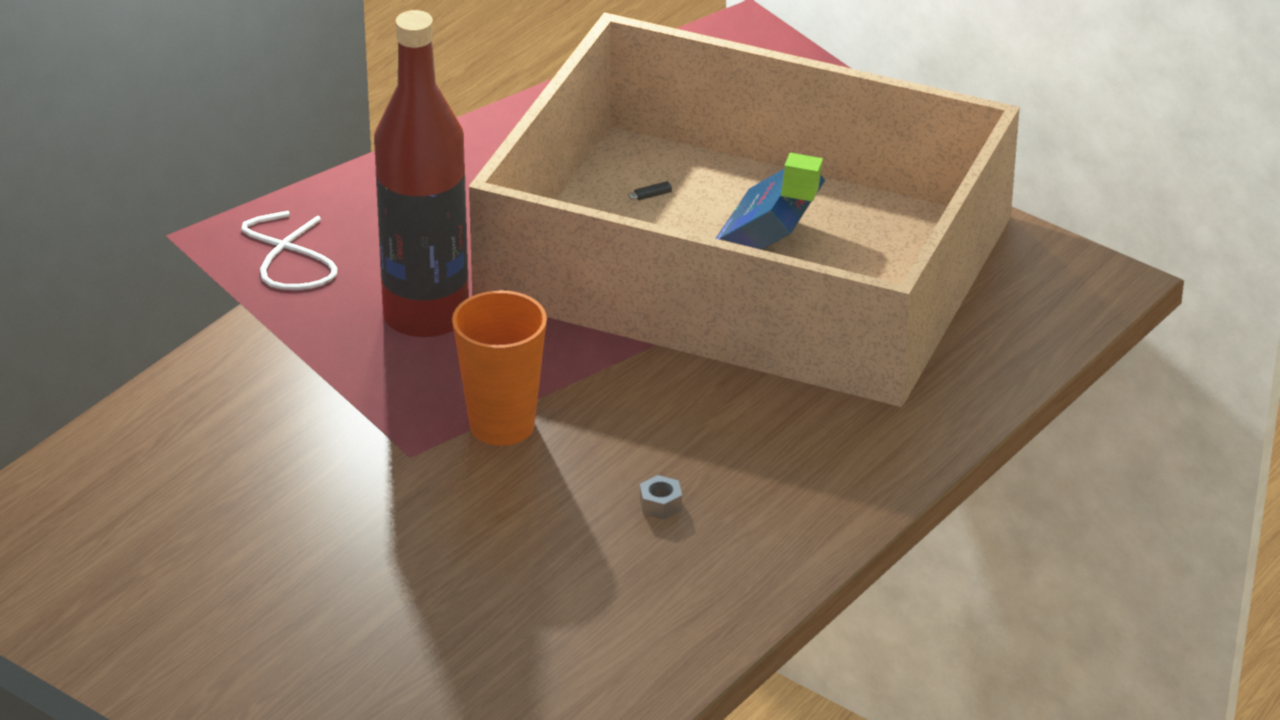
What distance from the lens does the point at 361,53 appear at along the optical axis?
3.82 m

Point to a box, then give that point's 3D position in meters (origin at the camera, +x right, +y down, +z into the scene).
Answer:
(764, 215), at (0.109, -0.127, 3.209)

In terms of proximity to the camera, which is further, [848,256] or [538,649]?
[848,256]

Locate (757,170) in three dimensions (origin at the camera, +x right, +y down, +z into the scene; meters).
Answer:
(0.108, -0.175, 3.374)

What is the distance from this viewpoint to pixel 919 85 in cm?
327.5

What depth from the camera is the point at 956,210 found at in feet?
10.25

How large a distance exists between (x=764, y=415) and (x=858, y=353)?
95 millimetres

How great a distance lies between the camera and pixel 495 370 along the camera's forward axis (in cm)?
300.1

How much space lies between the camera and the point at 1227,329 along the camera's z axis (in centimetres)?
350.3

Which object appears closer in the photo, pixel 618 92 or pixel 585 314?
pixel 585 314

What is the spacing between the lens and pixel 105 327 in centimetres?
365.2

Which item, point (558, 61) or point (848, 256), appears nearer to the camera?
point (848, 256)

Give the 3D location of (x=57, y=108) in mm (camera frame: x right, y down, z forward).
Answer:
(-551, -238, 3462)

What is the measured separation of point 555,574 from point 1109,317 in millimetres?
588

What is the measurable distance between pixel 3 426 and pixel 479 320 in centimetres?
73.0

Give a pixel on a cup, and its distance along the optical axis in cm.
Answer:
(500, 363), 299.5 cm

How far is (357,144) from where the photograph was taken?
388.0 cm

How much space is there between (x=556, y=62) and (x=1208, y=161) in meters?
1.92

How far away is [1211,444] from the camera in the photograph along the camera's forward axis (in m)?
3.59
